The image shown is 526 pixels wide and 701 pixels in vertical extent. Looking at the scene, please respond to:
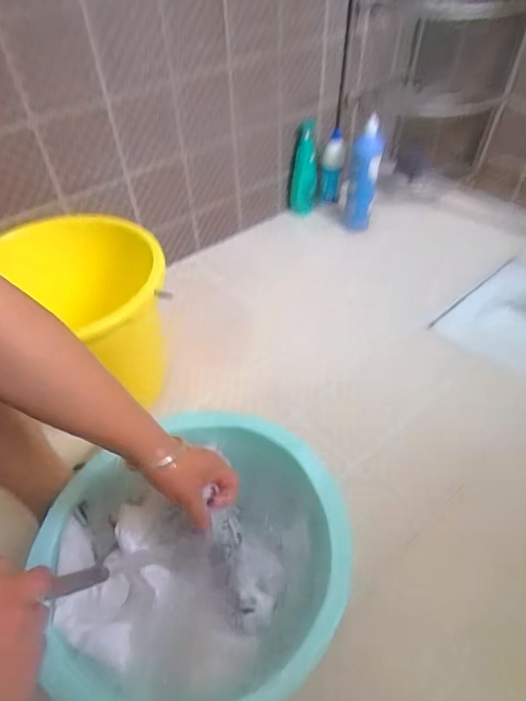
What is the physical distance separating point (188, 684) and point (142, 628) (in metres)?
0.079

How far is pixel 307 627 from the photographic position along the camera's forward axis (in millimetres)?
491

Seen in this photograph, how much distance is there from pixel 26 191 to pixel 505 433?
124.0cm

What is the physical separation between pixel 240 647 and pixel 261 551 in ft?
0.349

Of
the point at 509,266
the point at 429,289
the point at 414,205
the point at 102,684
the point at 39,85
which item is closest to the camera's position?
the point at 102,684

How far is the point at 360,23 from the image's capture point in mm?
1112

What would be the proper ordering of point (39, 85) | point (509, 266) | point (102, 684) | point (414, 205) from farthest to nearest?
1. point (414, 205)
2. point (509, 266)
3. point (39, 85)
4. point (102, 684)

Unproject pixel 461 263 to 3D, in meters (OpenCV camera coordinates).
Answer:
(0.508, -0.221, 1.159)

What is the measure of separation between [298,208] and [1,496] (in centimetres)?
104.0

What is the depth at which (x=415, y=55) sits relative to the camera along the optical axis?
4.094 ft

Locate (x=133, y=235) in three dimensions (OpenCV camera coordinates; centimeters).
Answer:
(-21.7, -19.1, 76.2)

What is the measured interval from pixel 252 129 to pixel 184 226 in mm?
286

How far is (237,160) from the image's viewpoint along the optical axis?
1.148 metres

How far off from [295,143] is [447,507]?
41.29 inches

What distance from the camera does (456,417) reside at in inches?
44.52

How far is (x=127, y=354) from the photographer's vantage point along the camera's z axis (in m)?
0.666

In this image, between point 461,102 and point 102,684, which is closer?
point 102,684

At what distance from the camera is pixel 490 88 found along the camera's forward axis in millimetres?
1121

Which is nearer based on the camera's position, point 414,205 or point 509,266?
point 509,266

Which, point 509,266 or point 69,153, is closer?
point 69,153

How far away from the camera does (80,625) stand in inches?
19.21

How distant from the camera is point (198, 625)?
1.652ft

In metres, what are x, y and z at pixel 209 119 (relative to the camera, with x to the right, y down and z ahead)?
(-0.117, -0.500, 1.006)
